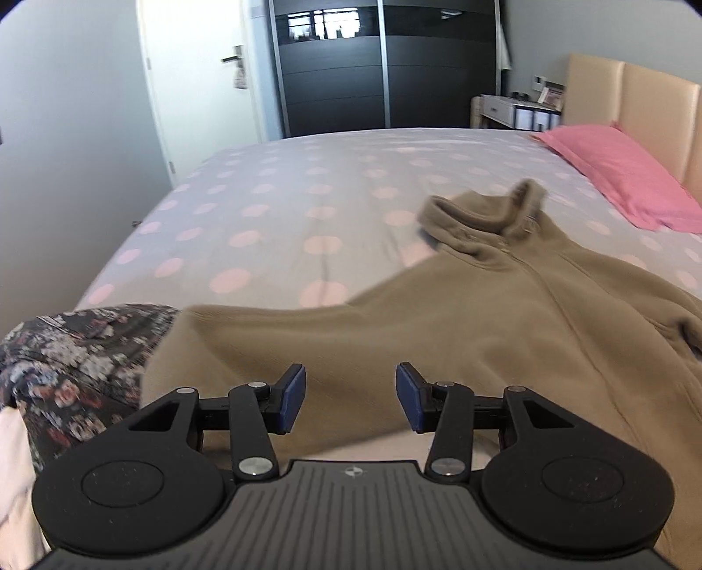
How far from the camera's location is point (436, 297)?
44.2 centimetres

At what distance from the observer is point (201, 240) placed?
0.67 meters

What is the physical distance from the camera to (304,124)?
2050 mm

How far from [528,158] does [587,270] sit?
0.77 m

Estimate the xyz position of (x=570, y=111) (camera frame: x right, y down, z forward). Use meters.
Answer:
(1.177, -1.016, 1.297)

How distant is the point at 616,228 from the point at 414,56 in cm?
191.3

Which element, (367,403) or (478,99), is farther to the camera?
(478,99)

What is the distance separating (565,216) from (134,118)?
2212 mm

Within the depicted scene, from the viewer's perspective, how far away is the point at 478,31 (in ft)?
5.50

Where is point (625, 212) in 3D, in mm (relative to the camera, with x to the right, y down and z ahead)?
(777, -241, 682)

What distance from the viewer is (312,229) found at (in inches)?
25.74

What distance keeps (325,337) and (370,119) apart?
84.50 inches

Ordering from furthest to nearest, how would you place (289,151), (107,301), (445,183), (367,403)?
(289,151) > (445,183) > (107,301) > (367,403)

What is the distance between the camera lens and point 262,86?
5.854 feet

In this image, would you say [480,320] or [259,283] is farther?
[259,283]

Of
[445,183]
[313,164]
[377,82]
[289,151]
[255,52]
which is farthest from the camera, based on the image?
[377,82]

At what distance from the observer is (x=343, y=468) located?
6.2cm

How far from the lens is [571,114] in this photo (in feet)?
4.26

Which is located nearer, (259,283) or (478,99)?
(259,283)

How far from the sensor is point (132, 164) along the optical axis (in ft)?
4.95

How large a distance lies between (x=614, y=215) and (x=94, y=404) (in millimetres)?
1088

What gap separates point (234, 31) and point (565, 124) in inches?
82.33

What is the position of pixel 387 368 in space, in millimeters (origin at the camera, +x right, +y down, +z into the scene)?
(34, 74, 338)
